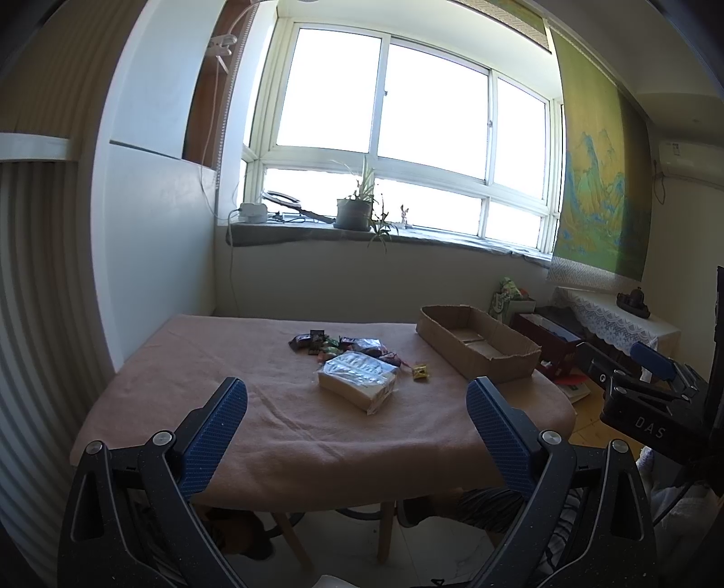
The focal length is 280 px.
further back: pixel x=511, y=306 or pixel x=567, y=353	pixel x=511, y=306
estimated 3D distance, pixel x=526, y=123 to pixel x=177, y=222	2521 millimeters
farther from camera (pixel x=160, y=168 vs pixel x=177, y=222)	pixel x=177, y=222
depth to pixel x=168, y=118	398 millimeters
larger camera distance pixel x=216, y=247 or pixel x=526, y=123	pixel x=526, y=123
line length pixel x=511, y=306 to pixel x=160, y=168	1301 millimeters
